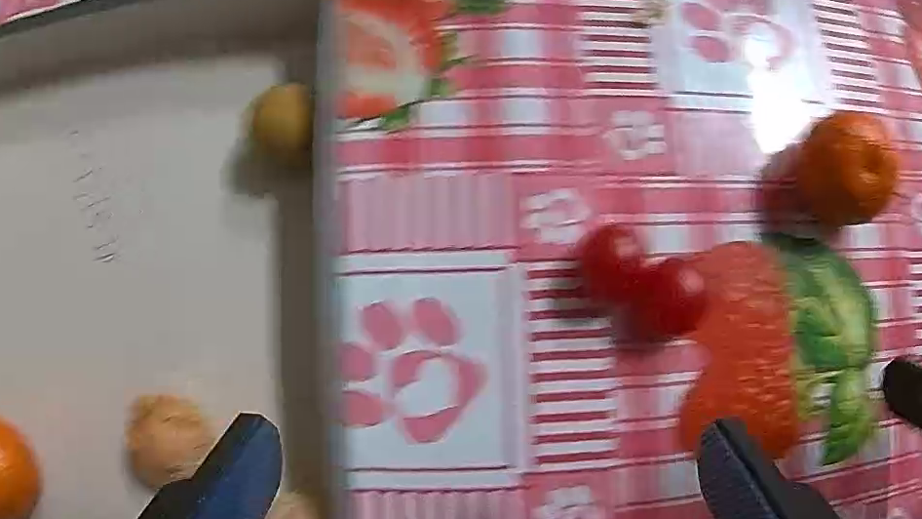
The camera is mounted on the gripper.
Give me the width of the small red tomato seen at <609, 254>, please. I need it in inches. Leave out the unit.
0.8
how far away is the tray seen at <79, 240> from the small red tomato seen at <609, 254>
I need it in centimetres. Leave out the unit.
18.2
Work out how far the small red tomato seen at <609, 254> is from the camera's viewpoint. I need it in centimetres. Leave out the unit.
17.5
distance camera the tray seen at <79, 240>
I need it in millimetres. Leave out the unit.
179
